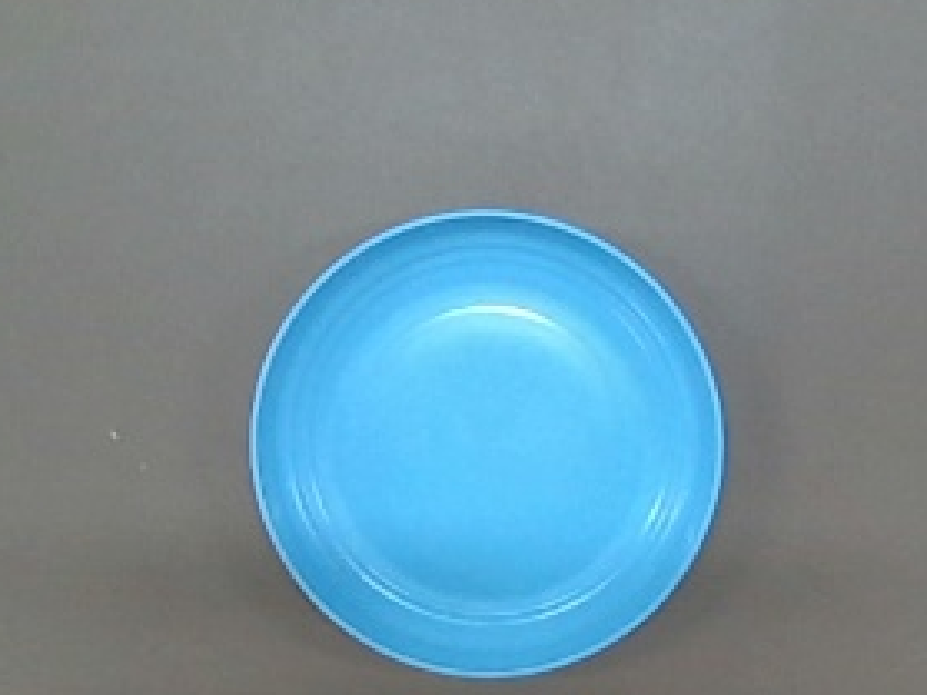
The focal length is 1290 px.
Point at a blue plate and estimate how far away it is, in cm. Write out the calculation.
Position in the image: (490, 407)
Edges: (322, 279), (653, 610)
Size in pixels = √((653 - 322)² + (610 - 279)²) = 468 px
Real size ≈ 19.6 cm
Depth = focal length × real size / size in pixels = 1290 × 19.6 / 468 = 54.0 cm
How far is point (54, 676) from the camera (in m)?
0.577
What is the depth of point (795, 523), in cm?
56.8
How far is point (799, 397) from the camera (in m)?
0.558
